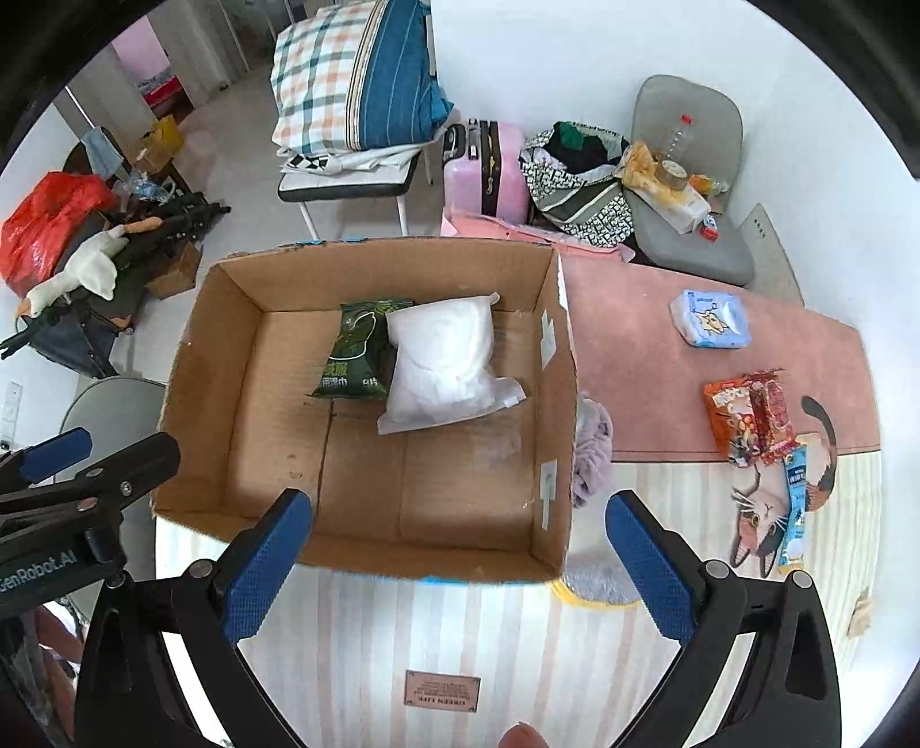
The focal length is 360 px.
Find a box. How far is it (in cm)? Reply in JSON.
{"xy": [467, 502], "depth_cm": 30.9}
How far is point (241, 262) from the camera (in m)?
0.289
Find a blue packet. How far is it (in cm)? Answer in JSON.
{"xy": [707, 317], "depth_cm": 33.1}
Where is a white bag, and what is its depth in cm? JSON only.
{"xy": [442, 377], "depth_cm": 28.8}
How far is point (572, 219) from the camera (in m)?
0.822
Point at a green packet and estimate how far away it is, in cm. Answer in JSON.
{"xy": [359, 367], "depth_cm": 30.0}
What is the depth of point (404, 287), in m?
0.334
